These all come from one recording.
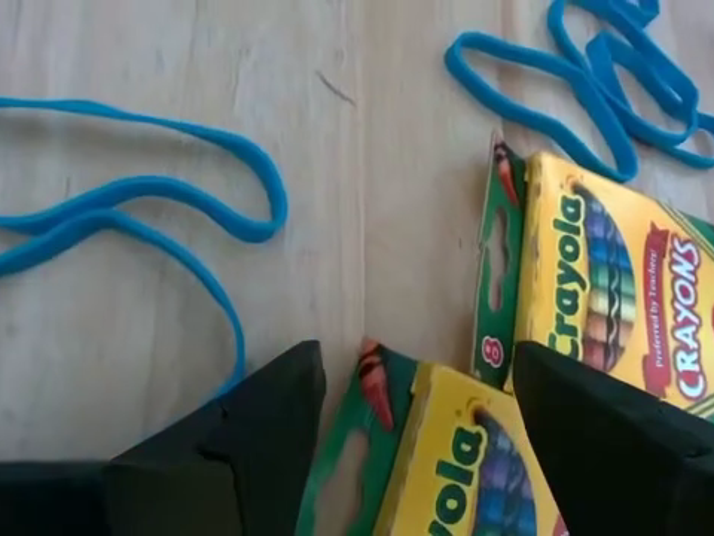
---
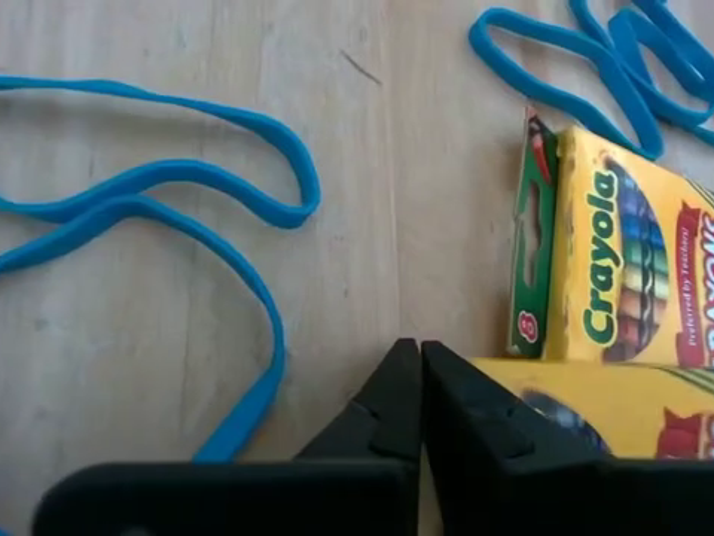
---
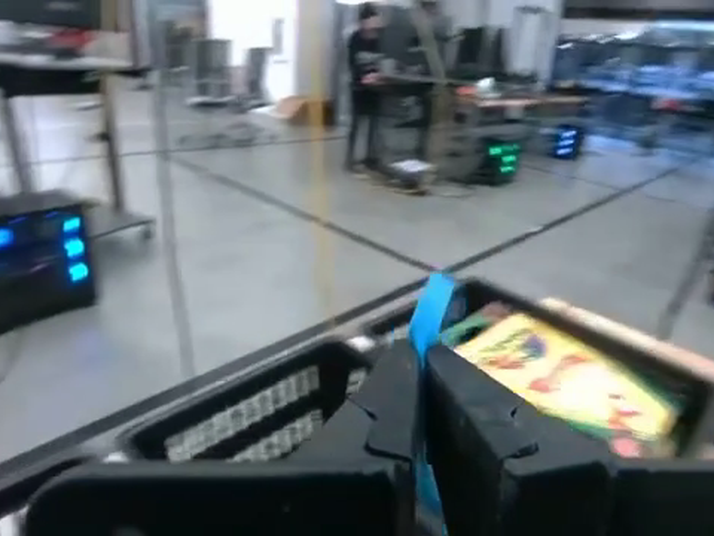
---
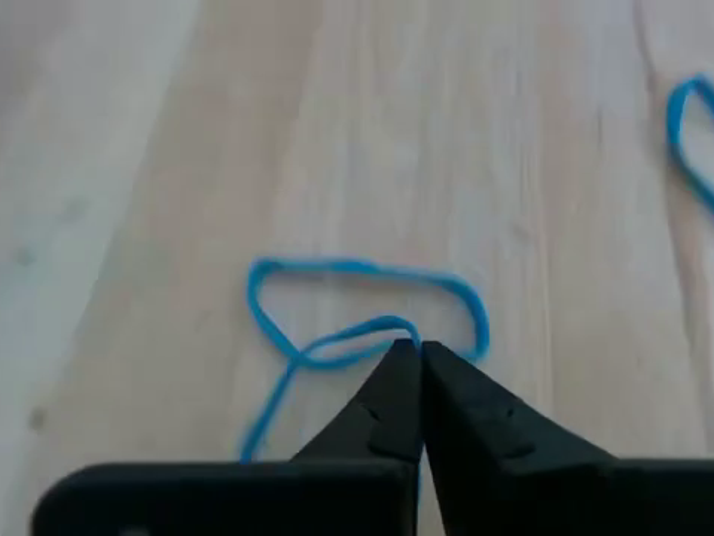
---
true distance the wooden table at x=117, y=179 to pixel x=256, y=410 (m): 0.09
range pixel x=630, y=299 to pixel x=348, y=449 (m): 0.13
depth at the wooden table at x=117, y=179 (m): 0.16
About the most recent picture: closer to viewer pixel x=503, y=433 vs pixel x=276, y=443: pixel x=503, y=433
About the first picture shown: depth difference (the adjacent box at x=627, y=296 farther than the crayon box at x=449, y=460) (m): 0.03
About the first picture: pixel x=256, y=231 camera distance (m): 0.11
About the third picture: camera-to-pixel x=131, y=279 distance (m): 2.46
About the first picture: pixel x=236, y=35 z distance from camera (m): 0.12
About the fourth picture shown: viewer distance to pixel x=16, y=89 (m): 0.17
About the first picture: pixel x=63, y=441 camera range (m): 0.09
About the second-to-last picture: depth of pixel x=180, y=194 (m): 3.70
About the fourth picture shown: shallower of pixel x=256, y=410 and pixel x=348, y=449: pixel x=348, y=449
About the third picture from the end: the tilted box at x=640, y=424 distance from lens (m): 0.10
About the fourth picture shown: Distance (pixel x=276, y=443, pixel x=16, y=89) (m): 0.15
